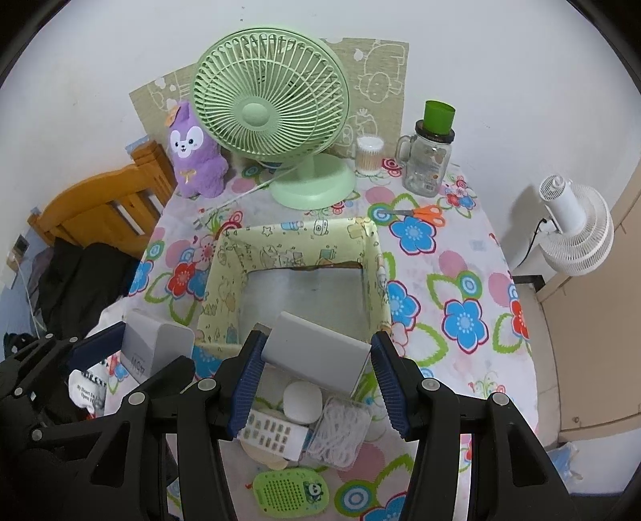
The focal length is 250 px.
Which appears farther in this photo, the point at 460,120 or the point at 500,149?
the point at 500,149

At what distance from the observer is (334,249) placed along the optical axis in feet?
1.056

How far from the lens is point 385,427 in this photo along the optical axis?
25.2 cm

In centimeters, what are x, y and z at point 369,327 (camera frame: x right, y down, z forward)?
(6.2, 6.6, 29.6)

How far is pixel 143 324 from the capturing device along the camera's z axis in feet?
0.394

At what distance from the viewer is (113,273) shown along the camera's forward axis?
2.191 feet

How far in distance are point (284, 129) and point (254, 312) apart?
0.249 meters

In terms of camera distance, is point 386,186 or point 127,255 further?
point 127,255

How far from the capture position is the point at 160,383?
0.321ft

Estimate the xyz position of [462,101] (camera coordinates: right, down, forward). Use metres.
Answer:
(0.312, -0.375, 0.370)

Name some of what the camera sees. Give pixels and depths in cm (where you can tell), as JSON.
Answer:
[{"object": "grey power bank", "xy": [317, 355], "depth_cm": 10.2}, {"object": "purple plush", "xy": [196, 156], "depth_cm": 41.3}, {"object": "white round case", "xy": [303, 401], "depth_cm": 26.4}, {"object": "glass jar", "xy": [427, 160]}, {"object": "wooden chair", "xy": [100, 204]}, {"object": "white fan", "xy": [577, 233]}]

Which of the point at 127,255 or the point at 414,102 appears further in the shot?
the point at 127,255

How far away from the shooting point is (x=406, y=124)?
0.445 m

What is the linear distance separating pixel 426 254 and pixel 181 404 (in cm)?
38.8

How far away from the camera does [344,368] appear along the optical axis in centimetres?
9.8

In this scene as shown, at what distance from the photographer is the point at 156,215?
0.644m

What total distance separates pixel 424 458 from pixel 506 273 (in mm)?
427

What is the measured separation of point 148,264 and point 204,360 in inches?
9.99
